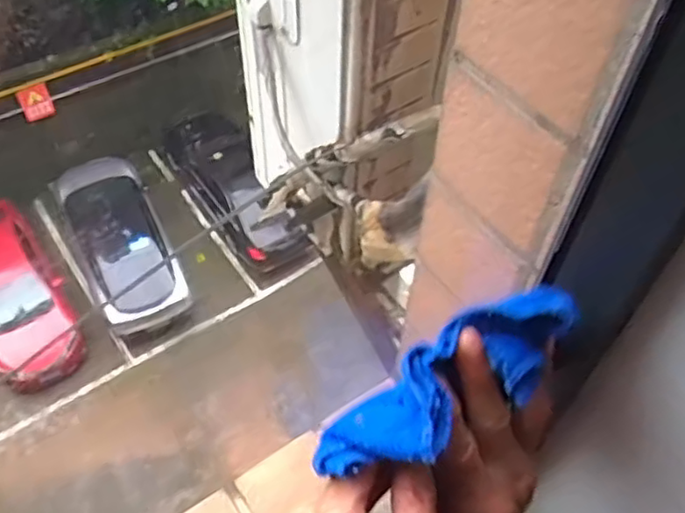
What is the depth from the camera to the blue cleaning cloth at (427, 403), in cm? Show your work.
Edges: (315, 471), (576, 306)
Actual span across the view: about 14.2 cm
Span in the image = sqrt((576 - 315)^2 + (471 - 306)^2) = 309 px
Focal length: about 660 px
Depth = focal length * actual span / span in the image = 660 * 14.2 / 309 = 30.3 cm
